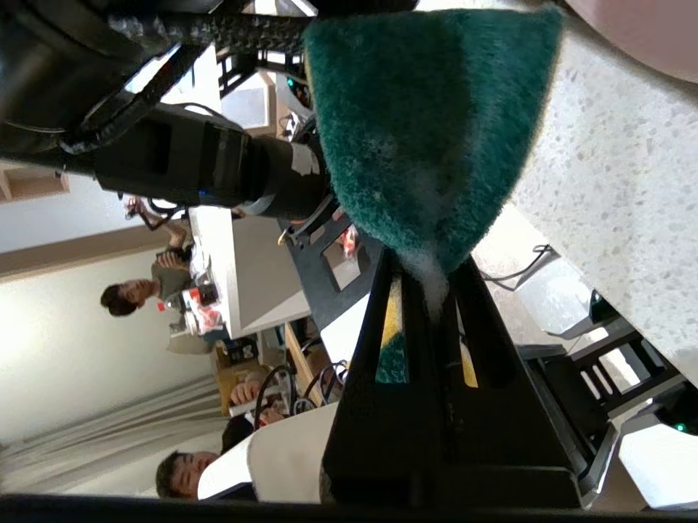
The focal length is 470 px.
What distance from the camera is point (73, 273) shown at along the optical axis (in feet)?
11.33

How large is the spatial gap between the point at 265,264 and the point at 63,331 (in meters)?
2.77

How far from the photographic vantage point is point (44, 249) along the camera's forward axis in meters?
3.49

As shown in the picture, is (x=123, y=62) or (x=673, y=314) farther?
(x=673, y=314)

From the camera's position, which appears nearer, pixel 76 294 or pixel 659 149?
pixel 659 149

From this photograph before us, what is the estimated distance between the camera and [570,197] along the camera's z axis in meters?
0.23

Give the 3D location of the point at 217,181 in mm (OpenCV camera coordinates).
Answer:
(-114, -70, 417)

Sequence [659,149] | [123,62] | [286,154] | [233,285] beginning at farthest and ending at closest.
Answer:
[233,285], [286,154], [659,149], [123,62]

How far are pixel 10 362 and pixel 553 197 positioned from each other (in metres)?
4.27

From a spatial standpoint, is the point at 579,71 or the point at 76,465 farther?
the point at 76,465

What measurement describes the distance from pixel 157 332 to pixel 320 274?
3802mm

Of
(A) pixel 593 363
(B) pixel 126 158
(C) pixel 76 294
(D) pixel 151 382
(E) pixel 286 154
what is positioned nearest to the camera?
(B) pixel 126 158

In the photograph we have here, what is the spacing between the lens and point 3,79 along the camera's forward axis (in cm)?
15.0

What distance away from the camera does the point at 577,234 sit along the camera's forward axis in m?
0.24

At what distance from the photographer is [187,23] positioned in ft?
0.42

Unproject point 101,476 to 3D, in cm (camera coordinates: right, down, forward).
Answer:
(-199.4, 173.5, 389.3)

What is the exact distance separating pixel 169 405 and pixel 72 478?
34.50 inches

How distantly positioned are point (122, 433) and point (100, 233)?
5.827 ft

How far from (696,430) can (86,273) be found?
145.24 inches

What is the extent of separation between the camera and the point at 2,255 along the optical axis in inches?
134.38

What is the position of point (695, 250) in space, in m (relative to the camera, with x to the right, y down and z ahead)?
(0.143, -0.004, 0.184)

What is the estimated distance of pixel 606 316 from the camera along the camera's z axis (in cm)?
93.9

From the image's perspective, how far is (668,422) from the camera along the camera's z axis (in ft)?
2.90
